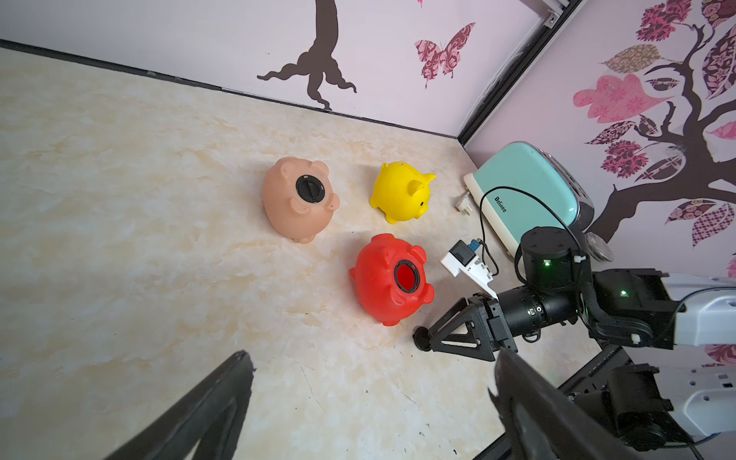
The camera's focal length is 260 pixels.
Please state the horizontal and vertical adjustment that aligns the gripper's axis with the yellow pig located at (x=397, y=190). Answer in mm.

The alignment correction needed for the yellow pig located at (x=397, y=190) in the end effector's frame is 52 mm right and 85 mm down.

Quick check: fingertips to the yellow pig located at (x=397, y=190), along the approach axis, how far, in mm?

Approximately 396 mm.

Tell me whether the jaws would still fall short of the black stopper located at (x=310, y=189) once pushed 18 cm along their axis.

Yes.

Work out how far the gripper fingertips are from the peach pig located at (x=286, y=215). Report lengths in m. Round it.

Something like 0.29 m.

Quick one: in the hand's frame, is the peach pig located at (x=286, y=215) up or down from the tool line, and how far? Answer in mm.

The gripper's vertical error to the peach pig located at (x=286, y=215), expressed in its own frame, is 67 mm down.

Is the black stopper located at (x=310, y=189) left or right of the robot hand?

Left.

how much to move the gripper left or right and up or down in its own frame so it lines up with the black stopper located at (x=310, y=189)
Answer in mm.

Move the gripper 86 mm left and 41 mm down.

